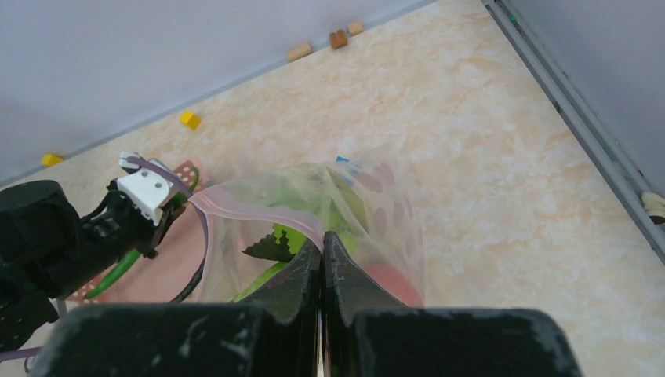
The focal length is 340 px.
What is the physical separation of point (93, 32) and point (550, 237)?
0.754m

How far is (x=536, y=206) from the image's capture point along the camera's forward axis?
43.5 cm

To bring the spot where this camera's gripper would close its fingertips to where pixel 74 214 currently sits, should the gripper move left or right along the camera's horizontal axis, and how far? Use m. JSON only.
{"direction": "left", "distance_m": 0.262}

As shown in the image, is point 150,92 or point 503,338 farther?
point 150,92

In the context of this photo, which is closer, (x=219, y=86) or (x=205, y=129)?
(x=205, y=129)

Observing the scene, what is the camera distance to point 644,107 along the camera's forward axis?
40.9cm

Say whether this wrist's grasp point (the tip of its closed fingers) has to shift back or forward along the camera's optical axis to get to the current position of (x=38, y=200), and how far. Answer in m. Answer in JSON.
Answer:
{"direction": "forward", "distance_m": 0.163}

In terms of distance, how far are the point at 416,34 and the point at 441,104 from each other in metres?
0.157

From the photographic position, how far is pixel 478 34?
562mm

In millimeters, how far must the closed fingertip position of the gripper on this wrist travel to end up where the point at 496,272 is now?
351

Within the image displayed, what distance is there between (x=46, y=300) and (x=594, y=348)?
565 millimetres

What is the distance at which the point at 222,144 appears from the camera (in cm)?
63.1

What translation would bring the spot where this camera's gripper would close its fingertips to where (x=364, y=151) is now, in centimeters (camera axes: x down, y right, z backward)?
(-8.2, 5.4, -39.0)

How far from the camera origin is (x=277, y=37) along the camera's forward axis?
2.124 feet

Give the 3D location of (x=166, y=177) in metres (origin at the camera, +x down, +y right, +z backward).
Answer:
(-0.015, -0.188, -0.382)

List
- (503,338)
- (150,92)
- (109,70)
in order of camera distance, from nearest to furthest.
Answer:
(503,338) → (109,70) → (150,92)

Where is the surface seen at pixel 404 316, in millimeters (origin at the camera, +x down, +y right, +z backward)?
(12, 7, -33)

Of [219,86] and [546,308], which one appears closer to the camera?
[546,308]

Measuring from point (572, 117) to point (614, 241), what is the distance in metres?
0.178

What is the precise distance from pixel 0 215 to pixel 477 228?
1.658ft

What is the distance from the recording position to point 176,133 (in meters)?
0.678

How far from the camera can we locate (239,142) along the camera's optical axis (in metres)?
0.621

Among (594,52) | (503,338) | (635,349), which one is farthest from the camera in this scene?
(594,52)

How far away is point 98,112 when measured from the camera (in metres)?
0.701

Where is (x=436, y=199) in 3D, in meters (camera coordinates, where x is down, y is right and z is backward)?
(0.013, 0.145, -0.476)

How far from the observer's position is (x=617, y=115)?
17.70 inches

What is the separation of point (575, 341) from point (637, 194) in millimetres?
210
